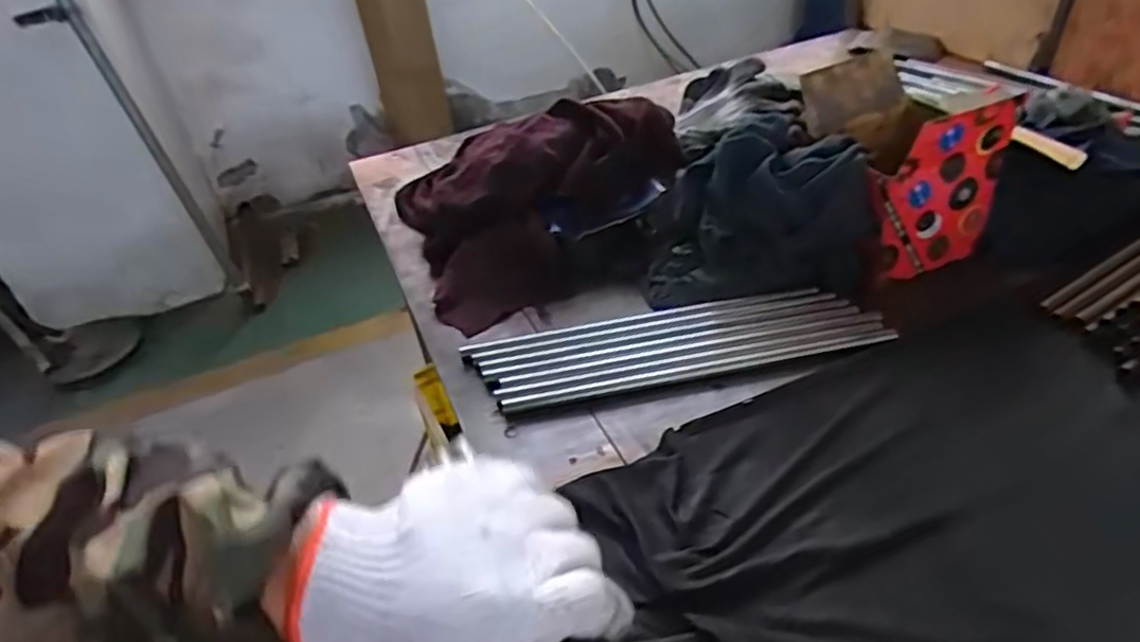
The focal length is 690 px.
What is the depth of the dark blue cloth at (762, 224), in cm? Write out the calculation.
Endpoints: (649, 216), (877, 216)
Real span ~ 22.8 cm
Apparent span = 877 - 649 = 228 px
Depth = focal length * real span / apparent span = 690 * 22.8 / 228 = 69.0 cm
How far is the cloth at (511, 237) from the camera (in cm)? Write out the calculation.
Endpoints: (422, 256), (676, 139)
Real span ~ 32.2 cm
Apparent span = sqrt((676 - 422)**2 + (256 - 139)**2) = 280 px
Depth = focal length * real span / apparent span = 690 * 32.2 / 280 = 79.4 cm
